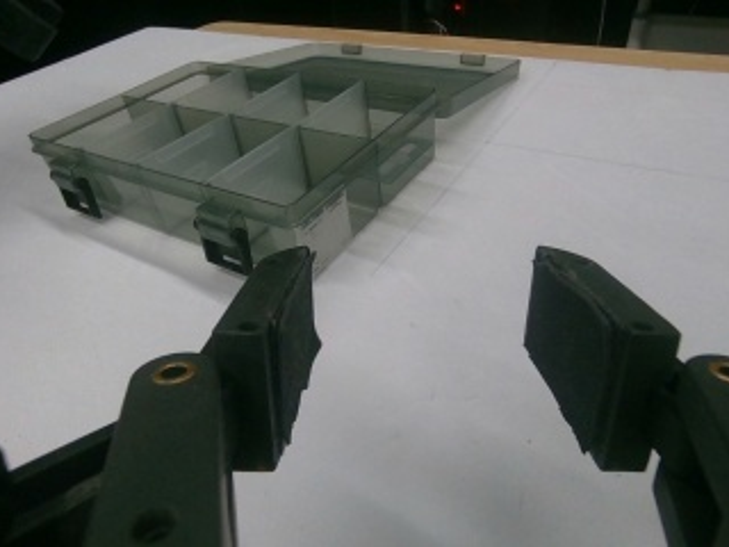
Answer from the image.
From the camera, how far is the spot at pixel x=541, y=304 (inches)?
Roughly 3.6 in from the viewpoint.
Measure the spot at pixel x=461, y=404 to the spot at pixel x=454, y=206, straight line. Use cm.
That's roughly 11.9 cm.
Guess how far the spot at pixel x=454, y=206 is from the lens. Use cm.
The depth is 25.4 cm.
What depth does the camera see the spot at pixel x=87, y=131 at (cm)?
Estimated at 30.3 cm.
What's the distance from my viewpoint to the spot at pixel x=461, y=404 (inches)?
I'd say 6.5 in.
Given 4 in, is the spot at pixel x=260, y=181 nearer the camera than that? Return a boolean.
False
